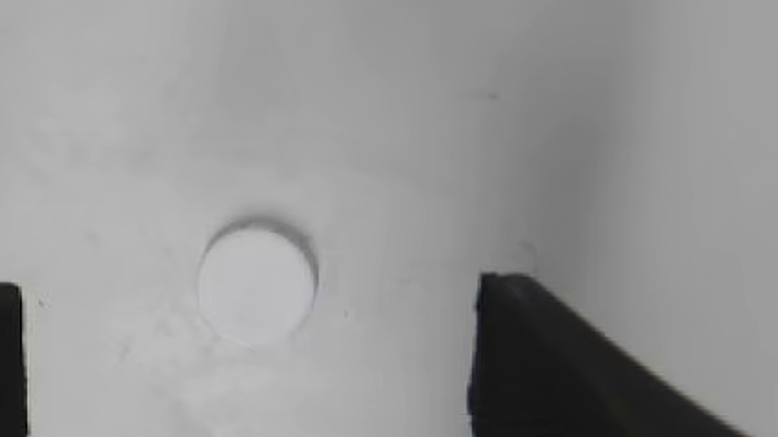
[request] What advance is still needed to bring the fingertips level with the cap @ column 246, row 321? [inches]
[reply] approximately 5.8 inches
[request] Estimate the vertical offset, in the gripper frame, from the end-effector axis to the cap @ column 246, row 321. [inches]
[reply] down: 3.9 inches
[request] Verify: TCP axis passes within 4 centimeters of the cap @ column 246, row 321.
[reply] no
